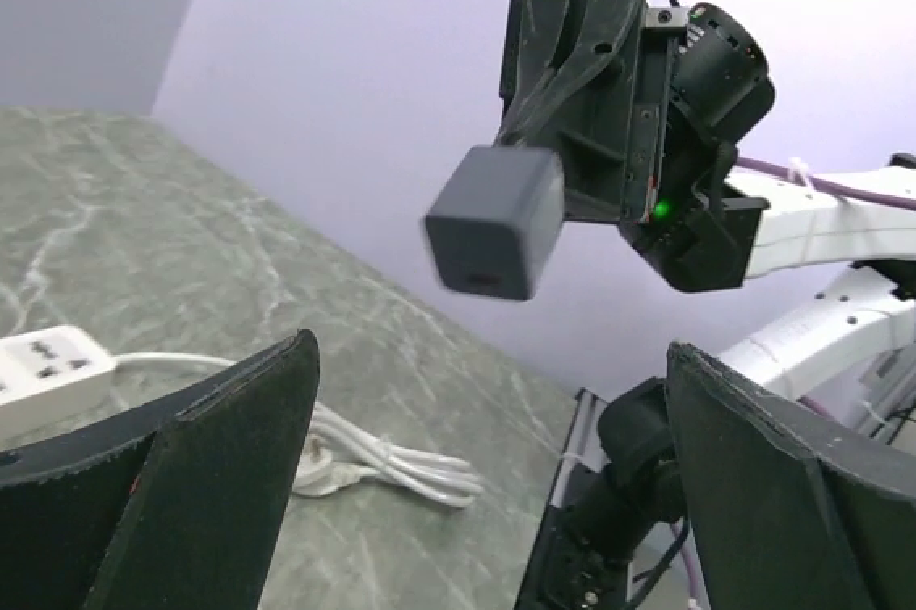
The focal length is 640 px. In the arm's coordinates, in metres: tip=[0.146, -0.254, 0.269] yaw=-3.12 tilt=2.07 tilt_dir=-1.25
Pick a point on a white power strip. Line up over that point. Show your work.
White power strip: at (55, 370)
Where the gripper would land: below the picture
Gap right in the picture: about -0.186 m
Gap up in the picture: about 0.198 m
Picture right, in the arm's axes = (cos(yaw), sin(yaw)) = (cos(-3.12), sin(-3.12)) = (-1.000, -0.022)
Picture up, in the arm's axes = (-sin(yaw), cos(yaw)) = (0.022, -1.000)
Move = gap right * picture right + gap up * picture up = -0.186 * (-1.000, -0.022) + 0.198 * (0.022, -1.000) = (0.190, -0.194) m
Target = tip + move = (0.146, -0.254) + (0.190, -0.194) = (0.336, -0.448) m
Length of the move = sqrt(0.190^2 + (-0.194)^2) = 0.272 m
Lined up before moving (within 0.02 m)? 0.272 >= 0.02, so no
